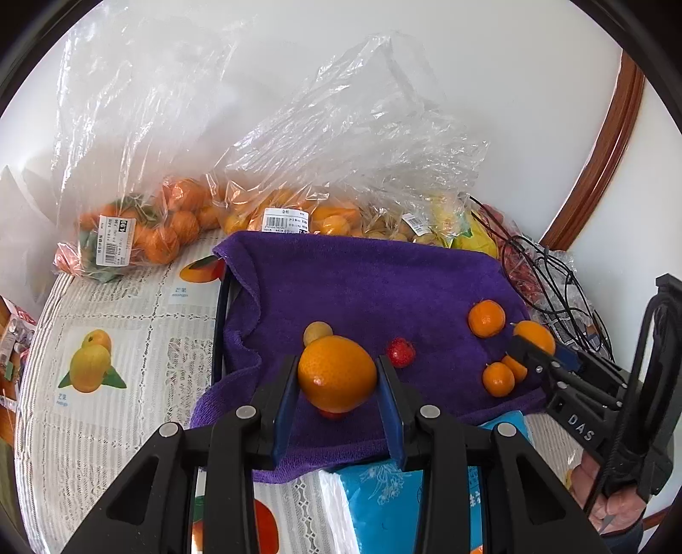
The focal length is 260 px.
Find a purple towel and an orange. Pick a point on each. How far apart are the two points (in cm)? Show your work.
Purple towel: pixel (377, 291), depth ≈ 27.8 cm
Orange: pixel (337, 372), depth ≈ 10.0 cm
Gap in the image plane ≈ 5.6 cm
Depth gap = 27.8 − 10.0 = 17.8 cm
Straight-line distance = √(gap in the image plane² + depth gap²) = √(5.6² + 17.8²) = 18.7 cm
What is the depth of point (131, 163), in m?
0.135
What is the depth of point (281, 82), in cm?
22.4
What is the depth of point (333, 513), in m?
0.119
